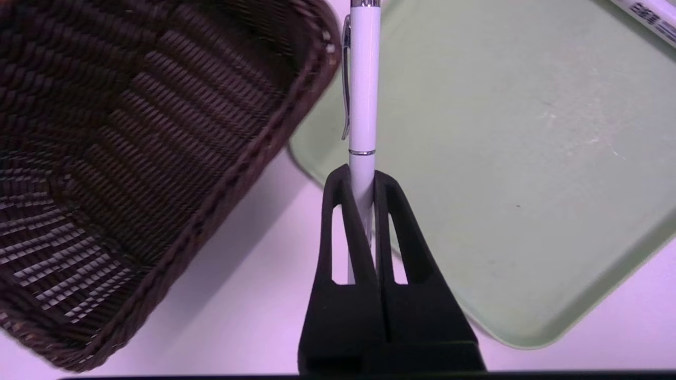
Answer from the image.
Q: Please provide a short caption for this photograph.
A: A robotic gripper at work above a tabletop
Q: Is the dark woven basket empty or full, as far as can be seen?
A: The visible part of the basket's interior appears to be empty.
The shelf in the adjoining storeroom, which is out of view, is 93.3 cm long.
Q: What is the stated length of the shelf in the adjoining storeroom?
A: 93.3 cm
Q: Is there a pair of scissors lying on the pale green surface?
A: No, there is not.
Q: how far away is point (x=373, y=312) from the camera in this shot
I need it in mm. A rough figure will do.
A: ~73 mm
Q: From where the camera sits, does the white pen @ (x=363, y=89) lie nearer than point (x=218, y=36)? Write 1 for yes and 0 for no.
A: 1
